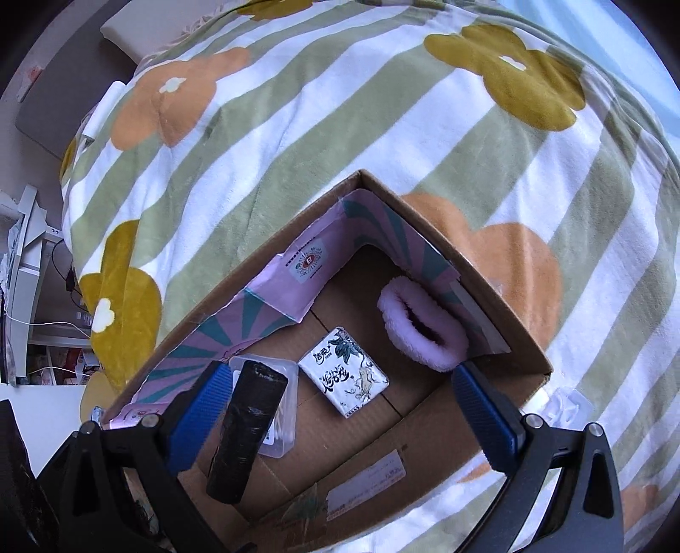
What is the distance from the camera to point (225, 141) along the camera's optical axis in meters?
0.263

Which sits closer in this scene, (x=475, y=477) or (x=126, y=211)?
(x=475, y=477)

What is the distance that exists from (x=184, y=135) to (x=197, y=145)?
3.4cm

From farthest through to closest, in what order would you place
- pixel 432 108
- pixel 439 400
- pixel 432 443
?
1. pixel 432 108
2. pixel 439 400
3. pixel 432 443

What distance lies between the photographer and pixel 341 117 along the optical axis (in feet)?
0.820

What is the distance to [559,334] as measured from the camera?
188 mm

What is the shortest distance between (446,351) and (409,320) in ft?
0.113

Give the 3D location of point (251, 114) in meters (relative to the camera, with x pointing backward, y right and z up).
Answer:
(-0.265, -0.114, 0.226)

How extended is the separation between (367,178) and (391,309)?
0.088m

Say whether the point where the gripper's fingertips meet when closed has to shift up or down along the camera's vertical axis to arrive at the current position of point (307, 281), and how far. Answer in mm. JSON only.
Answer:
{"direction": "up", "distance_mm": 43}

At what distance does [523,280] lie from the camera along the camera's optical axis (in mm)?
201

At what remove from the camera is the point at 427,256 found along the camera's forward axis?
15.0 cm

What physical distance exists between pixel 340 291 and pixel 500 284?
148 millimetres

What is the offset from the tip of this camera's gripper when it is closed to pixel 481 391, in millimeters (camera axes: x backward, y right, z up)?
(50, 50, 0)

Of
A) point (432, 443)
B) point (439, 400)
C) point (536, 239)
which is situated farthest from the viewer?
point (536, 239)

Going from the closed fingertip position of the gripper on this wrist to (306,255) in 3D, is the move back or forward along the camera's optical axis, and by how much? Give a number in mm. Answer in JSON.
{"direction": "forward", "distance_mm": 40}

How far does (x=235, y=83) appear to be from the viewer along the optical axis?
270mm

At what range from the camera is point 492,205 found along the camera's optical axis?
21.3cm

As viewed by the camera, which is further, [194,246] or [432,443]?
[194,246]

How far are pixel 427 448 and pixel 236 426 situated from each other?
0.141 meters

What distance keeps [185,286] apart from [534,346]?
0.321 meters

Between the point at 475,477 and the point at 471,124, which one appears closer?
the point at 475,477

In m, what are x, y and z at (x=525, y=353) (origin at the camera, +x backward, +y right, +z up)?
(-0.117, 0.105, -0.036)

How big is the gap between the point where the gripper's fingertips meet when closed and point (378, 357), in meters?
0.092

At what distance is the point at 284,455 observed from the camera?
0.212m

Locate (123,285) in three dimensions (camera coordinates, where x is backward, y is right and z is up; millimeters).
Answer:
(-272, -304, 7)

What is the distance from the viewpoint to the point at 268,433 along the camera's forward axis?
0.617ft
